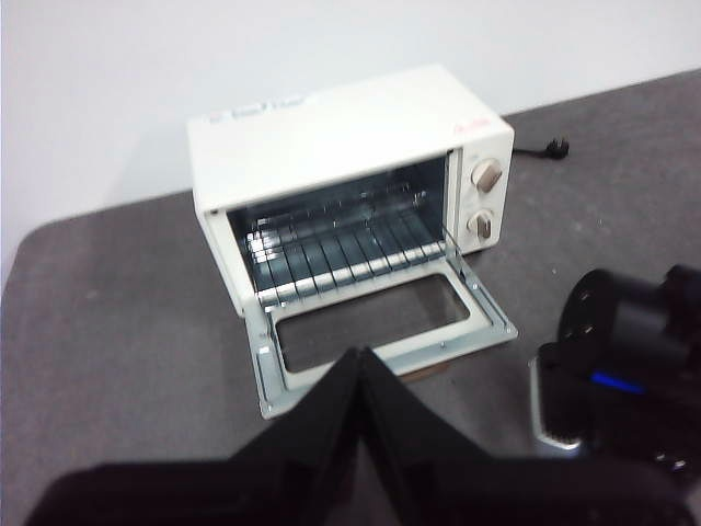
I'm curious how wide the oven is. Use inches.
Looks like 14.1 inches.
